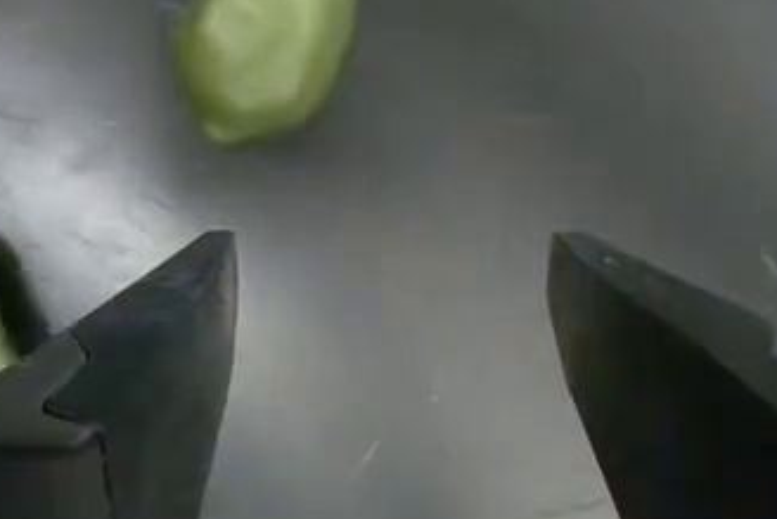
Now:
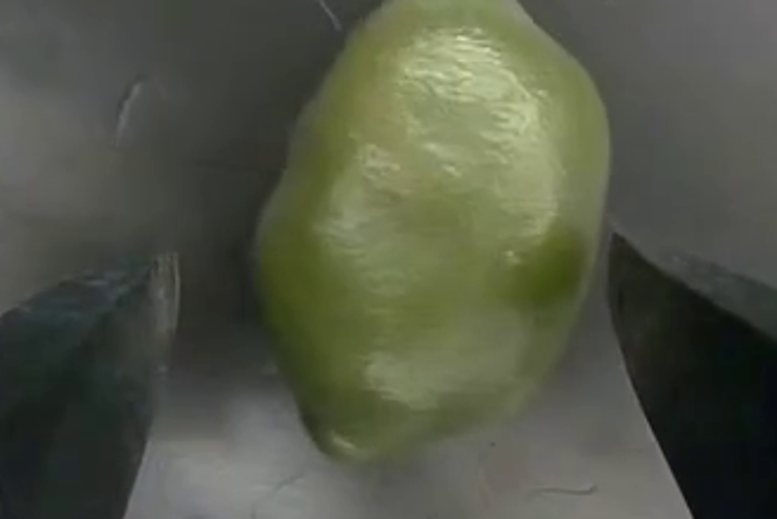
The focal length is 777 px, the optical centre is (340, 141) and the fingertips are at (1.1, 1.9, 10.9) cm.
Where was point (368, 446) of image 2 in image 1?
[225, 132]
